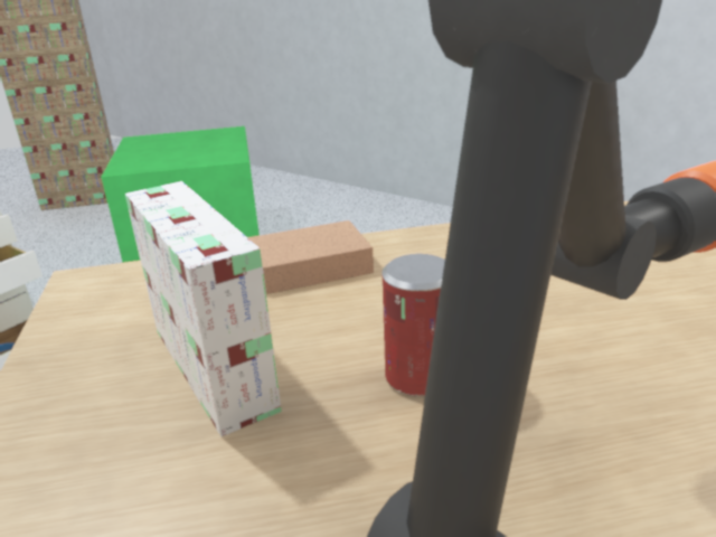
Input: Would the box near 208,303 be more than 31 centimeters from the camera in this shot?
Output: yes
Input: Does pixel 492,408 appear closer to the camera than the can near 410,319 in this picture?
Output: yes
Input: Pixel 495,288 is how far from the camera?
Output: about 23.6 centimeters
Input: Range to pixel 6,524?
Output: about 46.8 centimeters
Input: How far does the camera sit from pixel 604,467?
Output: about 49.2 centimeters
